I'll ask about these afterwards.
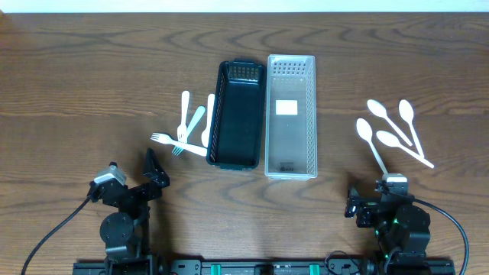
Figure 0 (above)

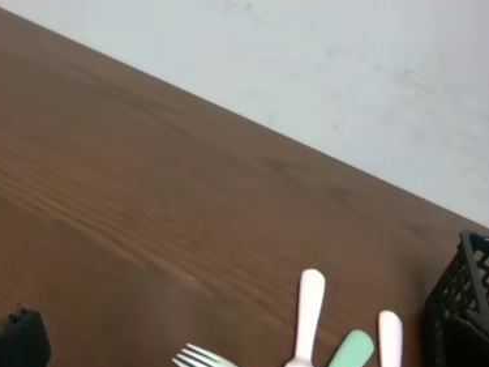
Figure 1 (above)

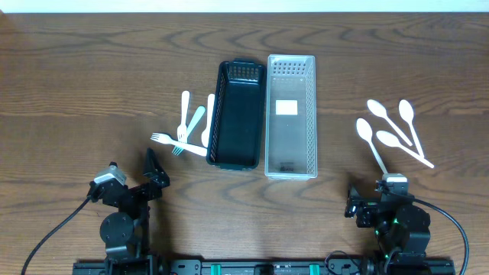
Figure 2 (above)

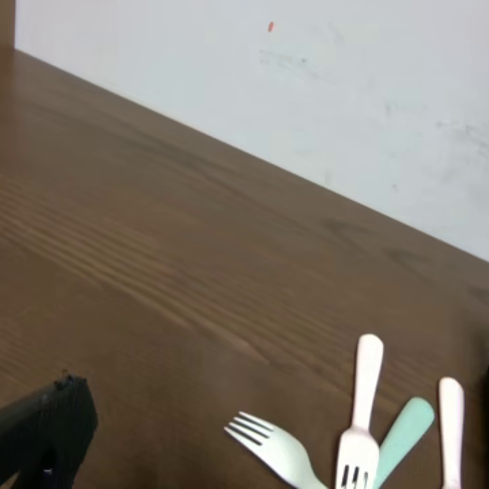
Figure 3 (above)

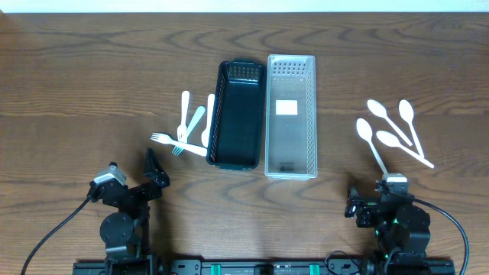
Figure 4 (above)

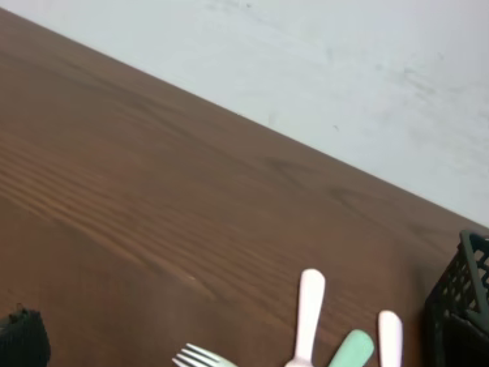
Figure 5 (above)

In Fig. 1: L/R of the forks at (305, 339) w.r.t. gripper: right
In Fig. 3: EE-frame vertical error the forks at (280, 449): down by 17 centimetres
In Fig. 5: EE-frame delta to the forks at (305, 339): right by 5 centimetres, down by 18 centimetres, forward by 17 centimetres
